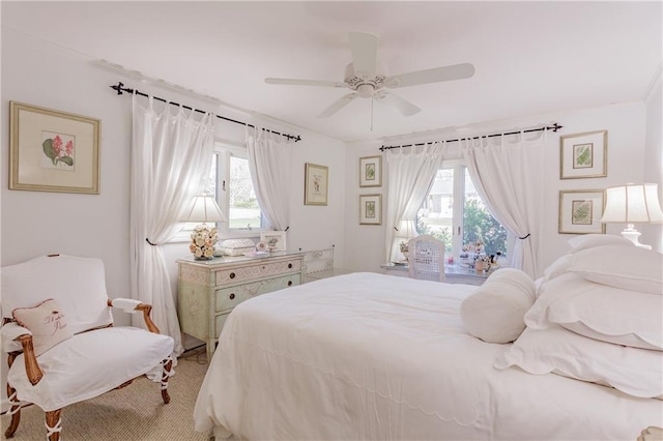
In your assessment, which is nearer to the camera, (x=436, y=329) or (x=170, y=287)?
(x=436, y=329)

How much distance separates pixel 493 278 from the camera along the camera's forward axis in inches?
63.6

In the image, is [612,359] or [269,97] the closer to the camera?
[612,359]

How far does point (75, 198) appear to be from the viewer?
94.4 inches

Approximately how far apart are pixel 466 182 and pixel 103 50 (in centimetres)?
401

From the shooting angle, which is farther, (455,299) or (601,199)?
(601,199)

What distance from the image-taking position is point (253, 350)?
1702mm

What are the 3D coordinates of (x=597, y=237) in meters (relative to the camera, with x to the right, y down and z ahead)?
(1.63, 0.10, 1.92)

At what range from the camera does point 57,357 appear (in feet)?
5.82

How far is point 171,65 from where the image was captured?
2.49 metres

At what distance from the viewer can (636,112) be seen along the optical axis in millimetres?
3135

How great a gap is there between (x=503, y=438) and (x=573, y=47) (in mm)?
2444

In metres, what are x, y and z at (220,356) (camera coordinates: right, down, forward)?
(-0.65, 0.79, 1.81)

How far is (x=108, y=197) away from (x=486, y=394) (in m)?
2.91

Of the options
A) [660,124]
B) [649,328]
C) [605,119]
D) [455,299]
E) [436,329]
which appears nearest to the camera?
[649,328]

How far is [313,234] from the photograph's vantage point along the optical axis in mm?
4547

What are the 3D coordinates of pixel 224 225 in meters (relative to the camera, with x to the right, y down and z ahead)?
(-1.19, 0.05, 3.49)

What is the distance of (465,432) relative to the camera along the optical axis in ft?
3.64

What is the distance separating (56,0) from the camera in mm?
1770

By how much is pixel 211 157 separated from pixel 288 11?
70.1 inches

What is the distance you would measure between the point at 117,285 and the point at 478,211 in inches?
159

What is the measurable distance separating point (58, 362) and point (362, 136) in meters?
4.07

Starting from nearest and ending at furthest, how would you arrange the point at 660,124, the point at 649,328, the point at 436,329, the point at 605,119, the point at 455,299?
the point at 649,328
the point at 436,329
the point at 455,299
the point at 660,124
the point at 605,119
